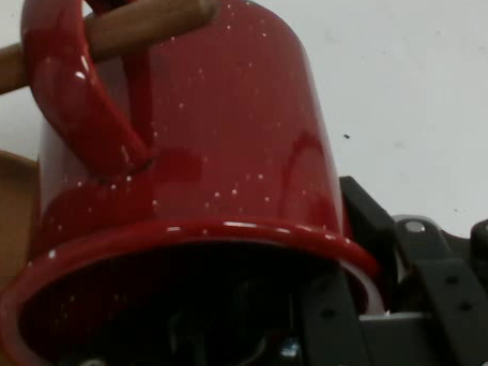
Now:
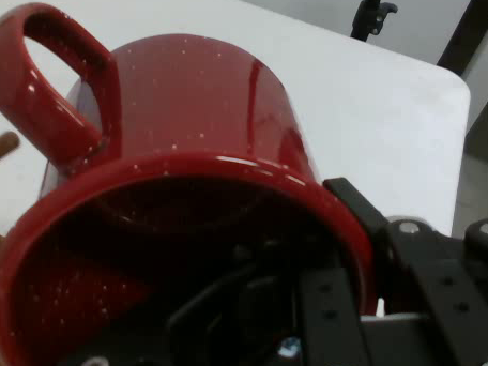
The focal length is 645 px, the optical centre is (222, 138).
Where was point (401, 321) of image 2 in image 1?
on the gripper
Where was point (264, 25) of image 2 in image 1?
out of view
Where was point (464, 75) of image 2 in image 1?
out of view
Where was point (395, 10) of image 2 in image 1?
out of view
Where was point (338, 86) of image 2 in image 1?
out of view
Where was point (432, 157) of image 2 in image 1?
out of view
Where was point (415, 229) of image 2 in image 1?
on the gripper
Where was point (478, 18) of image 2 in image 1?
out of view
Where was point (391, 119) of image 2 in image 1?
out of view
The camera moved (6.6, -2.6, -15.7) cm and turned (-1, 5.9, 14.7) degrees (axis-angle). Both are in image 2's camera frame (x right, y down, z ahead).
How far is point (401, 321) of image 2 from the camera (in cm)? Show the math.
Same point in image 1: it moves with the camera, so can't triangulate
Depth by eye ≈ 11.6 cm
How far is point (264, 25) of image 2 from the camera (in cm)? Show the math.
Same point in image 1: out of view, so can't triangulate
Depth by eye ≈ 61.9 cm
